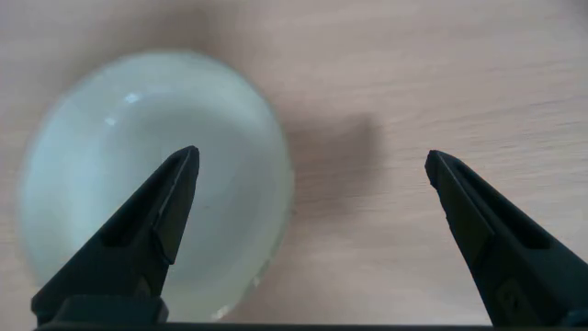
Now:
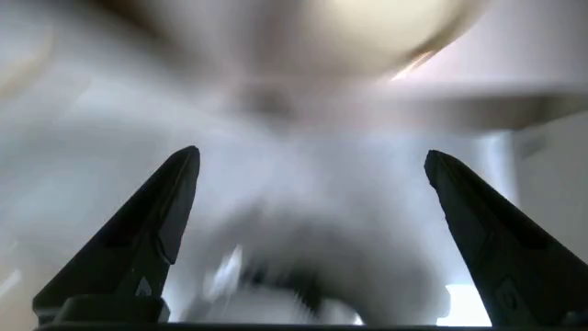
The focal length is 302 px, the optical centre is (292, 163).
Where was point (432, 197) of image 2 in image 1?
[356, 272]
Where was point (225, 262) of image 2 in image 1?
out of view
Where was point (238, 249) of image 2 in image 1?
out of view
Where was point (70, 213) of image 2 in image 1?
out of view
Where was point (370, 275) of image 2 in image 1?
out of view
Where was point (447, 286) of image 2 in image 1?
out of view
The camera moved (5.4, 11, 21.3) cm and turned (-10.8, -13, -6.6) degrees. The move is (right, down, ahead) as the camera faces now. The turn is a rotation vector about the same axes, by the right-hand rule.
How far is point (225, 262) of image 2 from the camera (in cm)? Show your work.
In image 1: out of view, so can't triangulate
Estimated depth ≈ 79.4 cm
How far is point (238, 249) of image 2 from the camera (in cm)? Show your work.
In image 1: out of view, so can't triangulate
Estimated depth ≈ 78.3 cm
